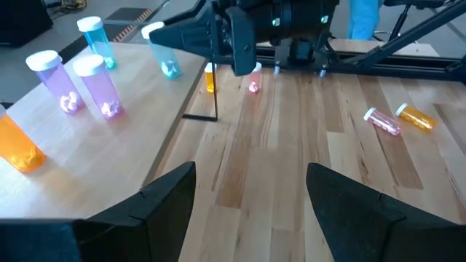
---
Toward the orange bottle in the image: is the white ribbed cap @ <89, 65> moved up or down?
down
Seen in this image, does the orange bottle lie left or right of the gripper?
left
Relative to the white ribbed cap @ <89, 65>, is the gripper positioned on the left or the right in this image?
right
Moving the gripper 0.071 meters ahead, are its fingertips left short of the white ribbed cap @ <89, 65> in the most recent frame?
Yes
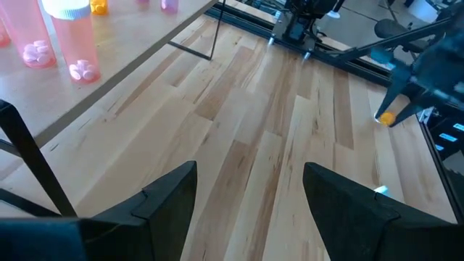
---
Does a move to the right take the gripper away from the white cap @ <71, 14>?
Yes
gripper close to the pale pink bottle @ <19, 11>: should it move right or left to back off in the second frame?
right
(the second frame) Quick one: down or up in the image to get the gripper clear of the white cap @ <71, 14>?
down
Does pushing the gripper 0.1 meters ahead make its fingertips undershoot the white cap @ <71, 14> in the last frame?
No
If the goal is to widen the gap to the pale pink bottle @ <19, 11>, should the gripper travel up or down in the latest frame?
down
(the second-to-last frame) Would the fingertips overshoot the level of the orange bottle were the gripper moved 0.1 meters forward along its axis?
Yes
